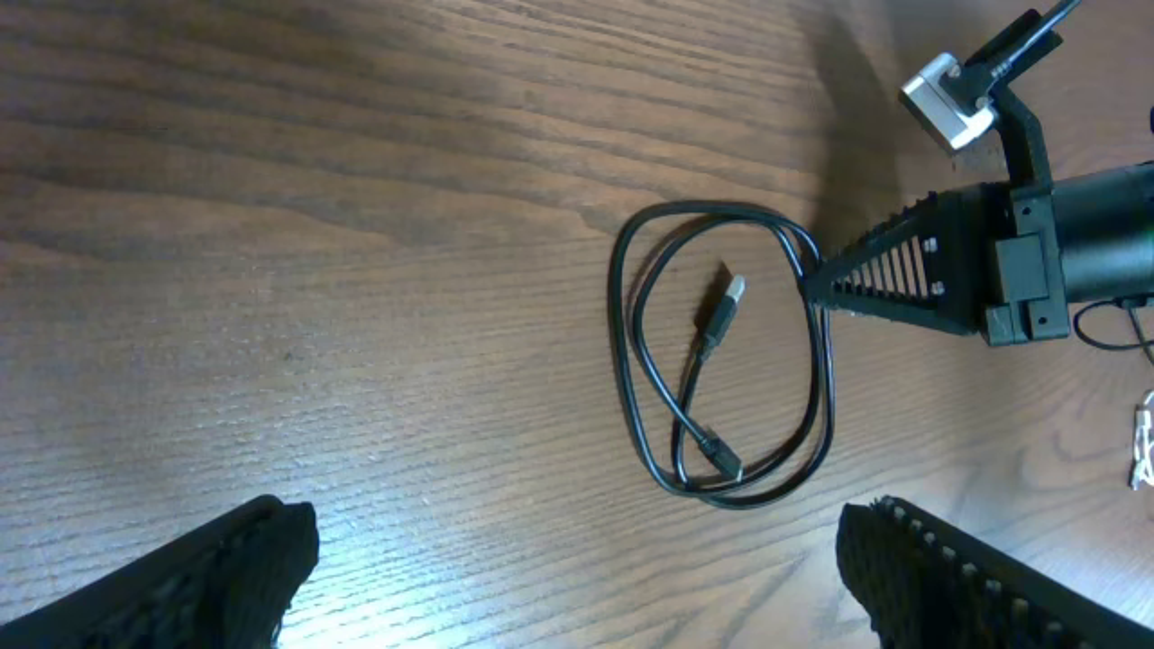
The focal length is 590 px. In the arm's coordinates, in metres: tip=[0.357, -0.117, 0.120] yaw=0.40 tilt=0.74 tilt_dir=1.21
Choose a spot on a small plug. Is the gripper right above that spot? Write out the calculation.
Small plug: pixel (718, 453)
Going straight down, the gripper lands at: (379, 436)
Error right in the image ≈ 0.157 m
Error up in the image ≈ -0.017 m
Image right, in the arm's axes = (cos(yaw), sin(yaw)) = (cos(0.40), sin(0.40)) = (0.921, 0.389)
Image up, in the arm's axes = (-sin(yaw), cos(yaw)) = (-0.389, 0.921)
Move = error right * image right + error up * image up = 0.157 * (0.921, 0.389) + (-0.017) * (-0.389, 0.921) = (0.151, 0.045) m
Goal = tip + move = (0.357, -0.117) + (0.151, 0.045) = (0.508, -0.072) m
Distance to move = sqrt(0.151^2 + 0.045^2) = 0.158 m
Lined up (within 0.02 m)? 0.158 >= 0.02, so no
